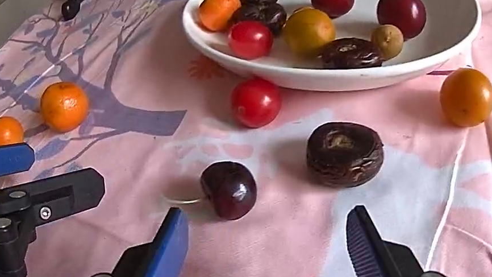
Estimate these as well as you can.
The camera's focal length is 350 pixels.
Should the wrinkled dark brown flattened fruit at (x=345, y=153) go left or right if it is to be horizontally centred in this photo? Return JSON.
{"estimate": "left"}
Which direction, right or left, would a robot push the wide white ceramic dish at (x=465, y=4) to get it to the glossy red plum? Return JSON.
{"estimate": "left"}
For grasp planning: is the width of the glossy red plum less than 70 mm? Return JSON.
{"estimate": true}
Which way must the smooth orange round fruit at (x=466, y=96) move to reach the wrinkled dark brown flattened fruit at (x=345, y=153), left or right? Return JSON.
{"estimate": "left"}
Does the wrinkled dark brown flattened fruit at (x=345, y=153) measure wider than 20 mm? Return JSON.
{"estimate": true}
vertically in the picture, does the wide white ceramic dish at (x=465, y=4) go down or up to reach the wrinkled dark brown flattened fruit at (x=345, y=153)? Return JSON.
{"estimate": "down"}
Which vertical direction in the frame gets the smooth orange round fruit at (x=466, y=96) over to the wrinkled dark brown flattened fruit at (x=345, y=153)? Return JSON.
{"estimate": "down"}
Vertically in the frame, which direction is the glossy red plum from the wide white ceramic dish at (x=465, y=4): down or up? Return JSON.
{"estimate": "down"}
